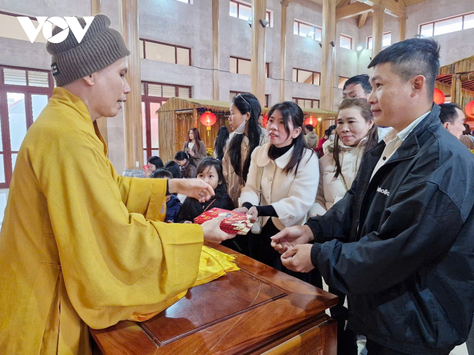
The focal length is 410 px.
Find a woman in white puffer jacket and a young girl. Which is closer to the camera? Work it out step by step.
Woman in white puffer jacket: pixel (344, 153), depth ≈ 197.4 cm
Young girl: pixel (217, 201), depth ≈ 228.5 cm
Depths: 197.4 < 228.5
Closer: woman in white puffer jacket
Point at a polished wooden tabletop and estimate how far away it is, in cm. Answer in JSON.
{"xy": [227, 316], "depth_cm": 116.9}
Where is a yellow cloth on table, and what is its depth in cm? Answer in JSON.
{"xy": [204, 275], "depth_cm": 135.3}
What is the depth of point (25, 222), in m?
1.15
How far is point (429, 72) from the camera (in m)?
1.25
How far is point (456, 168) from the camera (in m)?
1.11
